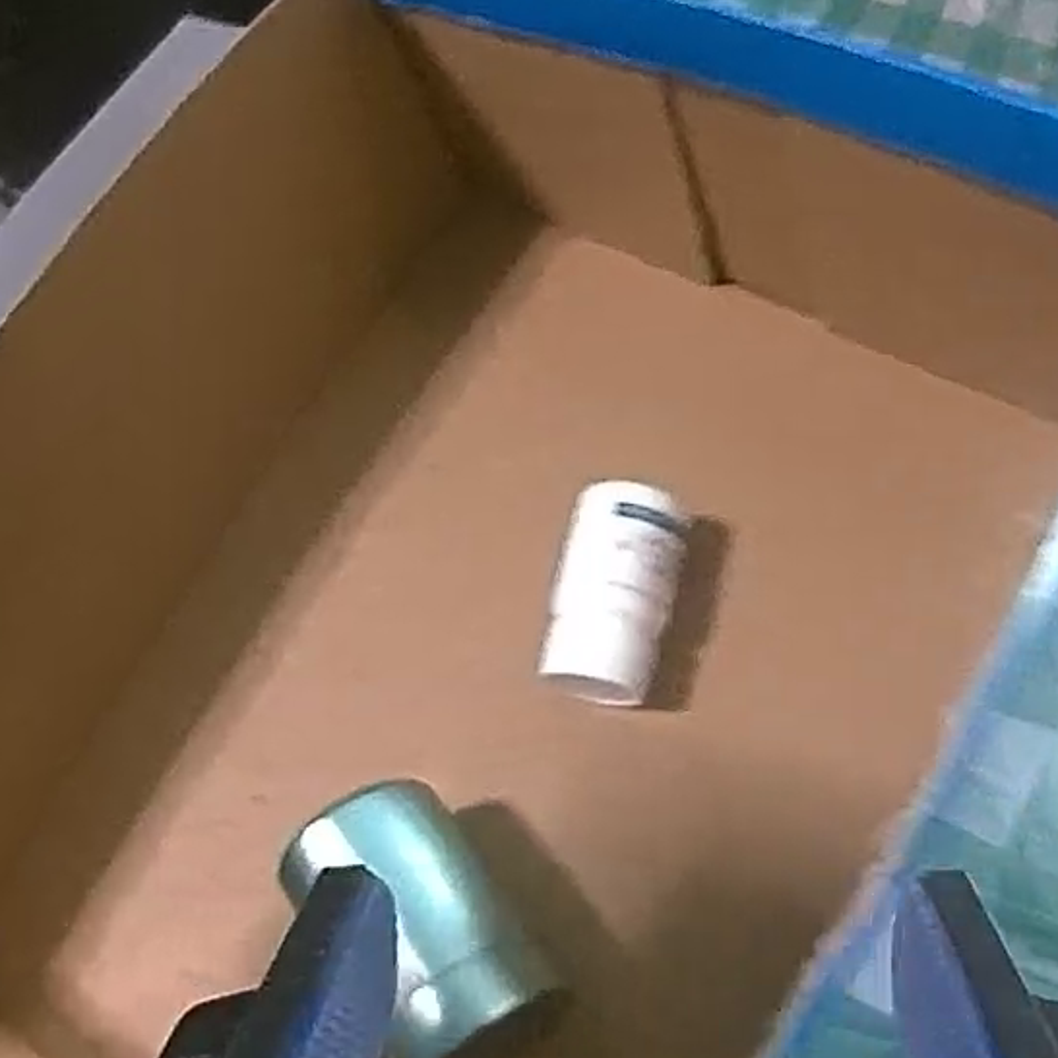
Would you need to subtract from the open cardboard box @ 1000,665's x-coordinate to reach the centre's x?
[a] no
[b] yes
b
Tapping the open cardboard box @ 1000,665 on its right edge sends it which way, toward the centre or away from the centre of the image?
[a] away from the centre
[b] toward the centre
b
